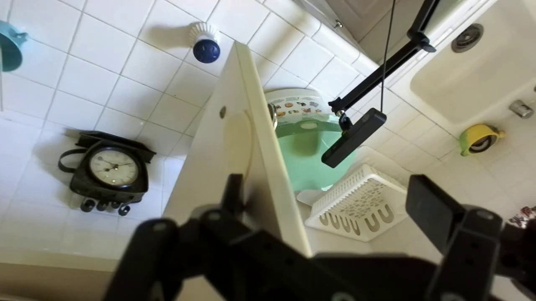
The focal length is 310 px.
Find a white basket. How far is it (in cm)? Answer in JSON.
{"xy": [360, 208], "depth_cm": 143.2}
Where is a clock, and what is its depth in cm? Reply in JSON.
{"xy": [110, 176], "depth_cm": 79.9}
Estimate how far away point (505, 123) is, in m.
1.189
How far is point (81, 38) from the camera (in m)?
0.670
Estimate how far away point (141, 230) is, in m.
0.105
